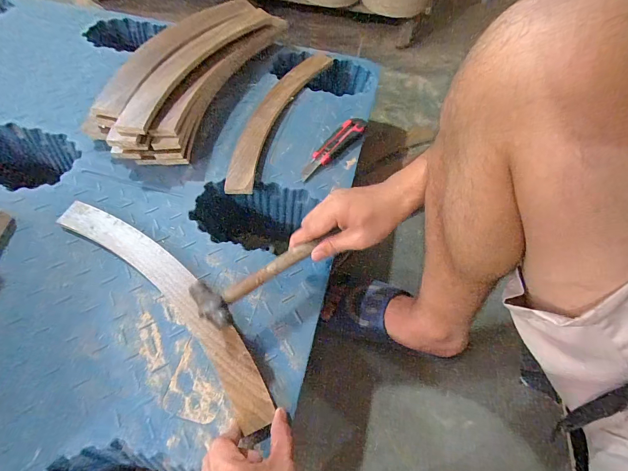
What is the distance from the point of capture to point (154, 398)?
15.87 inches

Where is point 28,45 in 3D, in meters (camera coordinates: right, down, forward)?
(-0.645, -0.430, 0.747)

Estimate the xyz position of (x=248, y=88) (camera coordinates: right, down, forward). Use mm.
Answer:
(-140, -315, 710)

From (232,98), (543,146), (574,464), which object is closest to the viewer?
(543,146)

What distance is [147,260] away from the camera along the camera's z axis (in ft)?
1.599

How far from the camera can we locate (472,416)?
536 millimetres

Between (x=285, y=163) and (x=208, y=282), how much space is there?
262 millimetres

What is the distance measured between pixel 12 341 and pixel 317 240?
0.426 meters

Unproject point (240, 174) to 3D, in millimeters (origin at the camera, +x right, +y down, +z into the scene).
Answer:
(-127, -106, 573)

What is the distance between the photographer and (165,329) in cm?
44.5

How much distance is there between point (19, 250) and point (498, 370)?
0.792 meters

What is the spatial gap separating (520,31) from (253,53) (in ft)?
2.102

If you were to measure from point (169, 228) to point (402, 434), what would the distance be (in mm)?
494

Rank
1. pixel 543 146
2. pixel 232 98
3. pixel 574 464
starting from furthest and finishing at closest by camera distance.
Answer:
pixel 232 98
pixel 574 464
pixel 543 146

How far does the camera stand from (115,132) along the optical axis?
523 millimetres

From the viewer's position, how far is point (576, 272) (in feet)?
0.888

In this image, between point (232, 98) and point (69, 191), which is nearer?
point (69, 191)

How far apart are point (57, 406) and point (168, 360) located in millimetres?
136

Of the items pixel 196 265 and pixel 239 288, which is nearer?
pixel 239 288

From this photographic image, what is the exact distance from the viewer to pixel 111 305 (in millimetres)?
462

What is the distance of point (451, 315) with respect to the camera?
44.7cm

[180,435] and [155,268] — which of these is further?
[155,268]

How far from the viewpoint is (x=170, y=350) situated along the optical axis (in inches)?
17.00
